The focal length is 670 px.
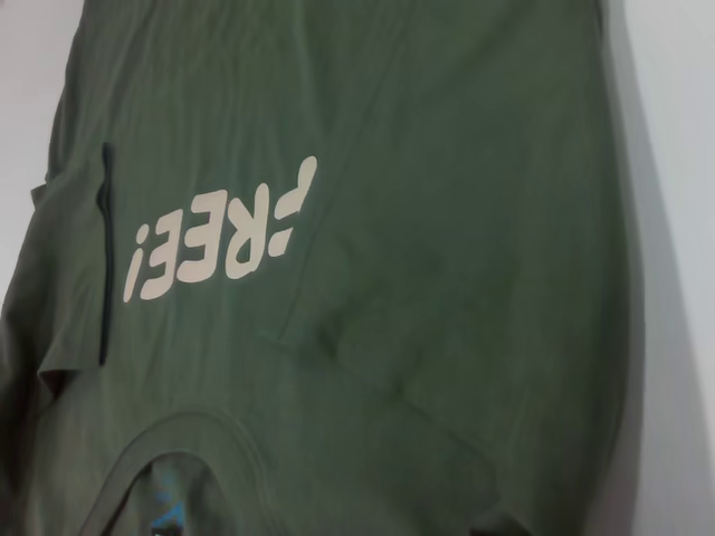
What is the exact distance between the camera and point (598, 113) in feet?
0.75

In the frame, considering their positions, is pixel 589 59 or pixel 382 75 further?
pixel 382 75

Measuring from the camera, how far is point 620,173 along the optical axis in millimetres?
228

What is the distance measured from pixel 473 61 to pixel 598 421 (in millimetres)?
147

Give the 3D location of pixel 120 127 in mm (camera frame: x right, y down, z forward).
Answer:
(-181, -107, 508)

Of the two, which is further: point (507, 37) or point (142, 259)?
point (142, 259)

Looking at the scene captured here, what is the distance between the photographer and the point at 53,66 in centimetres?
67.5

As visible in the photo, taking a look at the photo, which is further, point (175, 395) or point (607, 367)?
point (175, 395)

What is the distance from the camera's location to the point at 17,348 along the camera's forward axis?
1.671 feet

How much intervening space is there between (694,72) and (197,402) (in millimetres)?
262

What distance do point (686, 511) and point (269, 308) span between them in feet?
0.65

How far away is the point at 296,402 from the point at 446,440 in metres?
0.08

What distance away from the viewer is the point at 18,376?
19.65 inches

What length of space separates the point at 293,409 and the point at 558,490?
4.79 inches

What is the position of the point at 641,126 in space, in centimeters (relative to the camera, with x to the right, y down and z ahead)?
(9.1, -4.8, 22.5)

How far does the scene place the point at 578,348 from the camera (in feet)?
0.70

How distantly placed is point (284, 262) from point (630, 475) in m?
0.18

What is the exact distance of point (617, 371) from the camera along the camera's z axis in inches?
8.18

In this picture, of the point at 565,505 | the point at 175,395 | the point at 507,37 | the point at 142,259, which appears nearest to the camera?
the point at 565,505

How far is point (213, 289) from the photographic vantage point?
367 mm

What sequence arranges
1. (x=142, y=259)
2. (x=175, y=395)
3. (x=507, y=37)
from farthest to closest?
(x=142, y=259)
(x=175, y=395)
(x=507, y=37)

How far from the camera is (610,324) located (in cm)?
21.2

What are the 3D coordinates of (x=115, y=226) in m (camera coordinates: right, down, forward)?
(-0.171, -0.031, 0.469)
